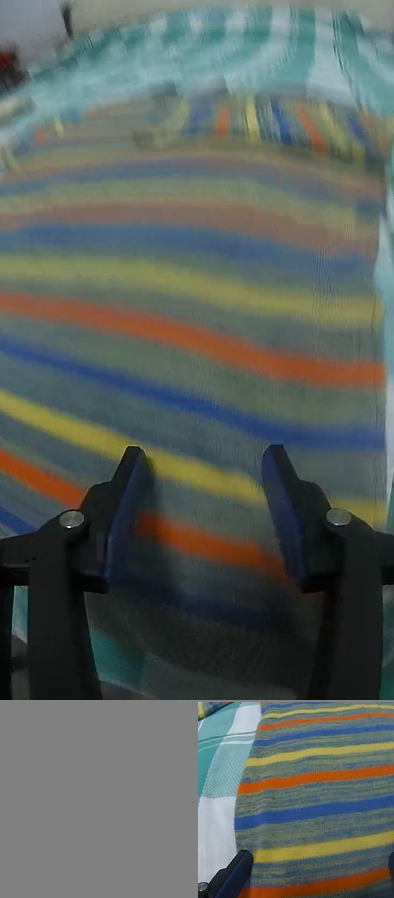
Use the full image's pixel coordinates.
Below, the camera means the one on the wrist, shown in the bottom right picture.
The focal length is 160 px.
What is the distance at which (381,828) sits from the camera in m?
0.097

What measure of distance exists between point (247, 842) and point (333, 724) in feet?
0.455

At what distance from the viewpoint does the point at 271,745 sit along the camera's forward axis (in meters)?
0.152

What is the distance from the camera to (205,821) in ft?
0.406

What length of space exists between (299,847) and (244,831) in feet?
0.140

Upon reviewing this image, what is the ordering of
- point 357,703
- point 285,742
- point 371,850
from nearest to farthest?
point 371,850, point 285,742, point 357,703

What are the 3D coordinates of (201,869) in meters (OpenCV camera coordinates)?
(-0.077, 0.053, 0.106)

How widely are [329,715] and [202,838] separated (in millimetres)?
178

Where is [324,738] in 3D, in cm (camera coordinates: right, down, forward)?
(2.5, -5.8, 14.5)

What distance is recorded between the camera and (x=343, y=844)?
0.322 feet

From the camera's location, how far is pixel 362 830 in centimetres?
9.9

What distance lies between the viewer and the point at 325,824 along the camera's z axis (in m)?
0.106

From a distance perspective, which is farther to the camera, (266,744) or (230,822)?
(266,744)

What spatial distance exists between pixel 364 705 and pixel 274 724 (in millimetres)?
115

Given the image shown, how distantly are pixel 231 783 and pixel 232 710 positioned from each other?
167 mm

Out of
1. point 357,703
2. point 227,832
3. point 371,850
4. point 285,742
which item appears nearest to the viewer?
point 371,850

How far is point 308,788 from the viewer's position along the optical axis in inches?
4.75

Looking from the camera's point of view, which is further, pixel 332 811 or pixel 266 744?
pixel 266 744

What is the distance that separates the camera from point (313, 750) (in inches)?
5.47

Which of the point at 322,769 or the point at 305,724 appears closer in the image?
the point at 322,769

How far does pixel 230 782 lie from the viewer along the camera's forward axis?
5.51 inches

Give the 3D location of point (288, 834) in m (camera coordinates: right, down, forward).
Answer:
(-0.006, 0.023, 0.108)

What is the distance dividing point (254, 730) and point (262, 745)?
1.65 inches
